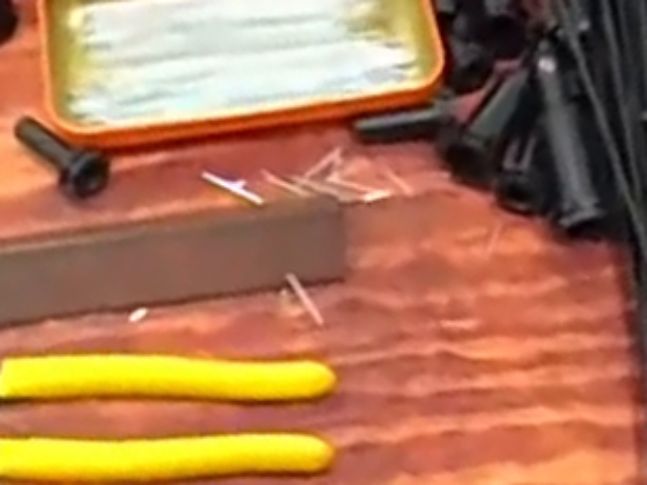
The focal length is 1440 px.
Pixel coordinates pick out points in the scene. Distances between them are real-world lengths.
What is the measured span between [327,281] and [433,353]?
4.5cm

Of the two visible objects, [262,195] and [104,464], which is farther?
[262,195]

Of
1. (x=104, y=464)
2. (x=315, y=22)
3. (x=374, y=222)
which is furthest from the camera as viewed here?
(x=315, y=22)

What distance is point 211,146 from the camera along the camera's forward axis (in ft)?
1.76

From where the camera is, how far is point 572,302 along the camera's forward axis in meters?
0.50

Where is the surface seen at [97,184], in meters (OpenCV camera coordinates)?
(-0.081, -0.021, 0.524)

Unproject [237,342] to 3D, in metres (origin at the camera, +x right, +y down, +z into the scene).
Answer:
(-0.029, 0.034, 0.495)

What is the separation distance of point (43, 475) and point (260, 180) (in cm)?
13.5

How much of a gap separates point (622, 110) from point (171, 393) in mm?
189

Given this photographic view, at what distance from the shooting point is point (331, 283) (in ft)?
1.66

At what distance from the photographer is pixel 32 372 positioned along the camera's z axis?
18.83 inches

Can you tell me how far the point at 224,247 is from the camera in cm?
50.7

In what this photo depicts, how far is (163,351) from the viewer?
0.50 metres

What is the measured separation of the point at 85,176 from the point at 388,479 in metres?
0.15

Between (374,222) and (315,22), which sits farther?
(315,22)

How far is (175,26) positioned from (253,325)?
136 mm

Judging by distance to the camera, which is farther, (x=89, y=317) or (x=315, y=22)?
(x=315, y=22)

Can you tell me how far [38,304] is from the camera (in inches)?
19.85

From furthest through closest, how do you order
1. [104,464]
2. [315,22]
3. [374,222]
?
[315,22] → [374,222] → [104,464]

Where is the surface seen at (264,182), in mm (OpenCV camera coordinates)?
(-22, -22, 532)

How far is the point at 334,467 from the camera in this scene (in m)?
0.47

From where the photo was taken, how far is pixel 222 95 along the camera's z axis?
1.791ft

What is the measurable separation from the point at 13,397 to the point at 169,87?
0.14m
